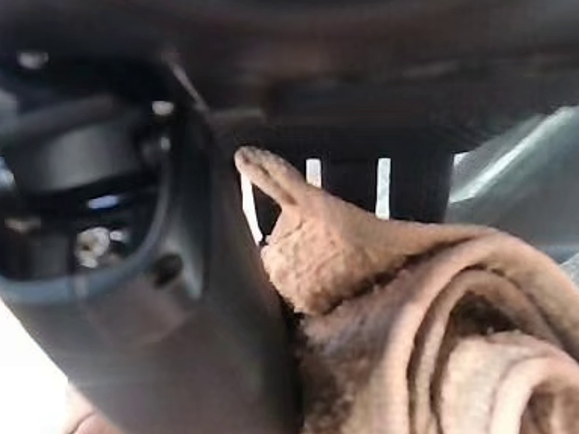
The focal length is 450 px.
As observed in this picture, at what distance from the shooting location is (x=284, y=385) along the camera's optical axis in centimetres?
6.9

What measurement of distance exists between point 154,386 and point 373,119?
47 mm

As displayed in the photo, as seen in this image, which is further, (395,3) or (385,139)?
(385,139)

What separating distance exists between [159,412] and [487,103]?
6.1cm

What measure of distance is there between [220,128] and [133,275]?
0.078 ft

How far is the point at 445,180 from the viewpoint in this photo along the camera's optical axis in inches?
3.80

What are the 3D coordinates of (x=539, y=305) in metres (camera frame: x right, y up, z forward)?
(0.042, -0.015, 0.073)

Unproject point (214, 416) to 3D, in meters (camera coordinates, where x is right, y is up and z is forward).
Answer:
(-0.011, -0.030, 0.064)

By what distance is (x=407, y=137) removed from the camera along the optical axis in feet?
0.228

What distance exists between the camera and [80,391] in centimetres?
6.1

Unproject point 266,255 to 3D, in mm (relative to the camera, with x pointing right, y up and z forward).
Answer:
(-5, -8, 88)

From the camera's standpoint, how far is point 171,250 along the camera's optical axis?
1.99 inches

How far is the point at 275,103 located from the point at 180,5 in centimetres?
1.6

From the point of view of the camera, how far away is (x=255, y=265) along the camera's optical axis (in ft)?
0.213

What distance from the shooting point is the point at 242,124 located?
63 millimetres

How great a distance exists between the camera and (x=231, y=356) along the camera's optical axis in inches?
2.38

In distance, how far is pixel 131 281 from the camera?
0.049 metres

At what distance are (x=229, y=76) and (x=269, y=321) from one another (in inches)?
1.33

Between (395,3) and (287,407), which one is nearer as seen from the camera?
(395,3)
